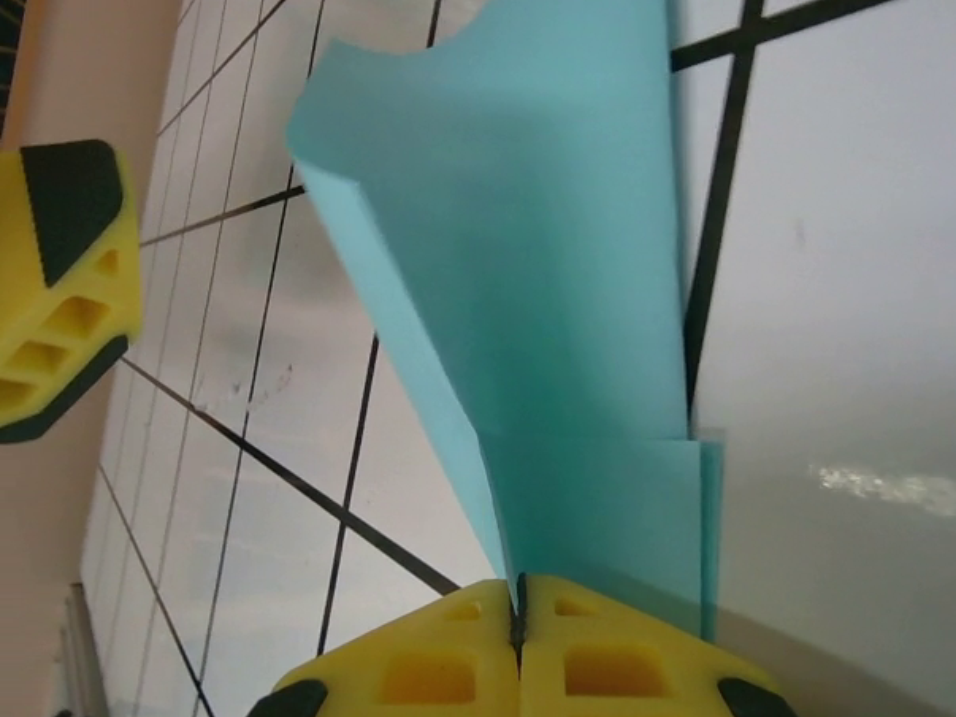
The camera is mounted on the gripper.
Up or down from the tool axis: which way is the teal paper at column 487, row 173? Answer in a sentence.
For pointing at the teal paper at column 487, row 173, the required vertical shift in gripper coordinates is up.
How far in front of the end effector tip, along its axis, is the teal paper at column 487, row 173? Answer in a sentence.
Along the gripper's pointing direction, the teal paper at column 487, row 173 lies ahead of the fingertips by 5.9 centimetres.
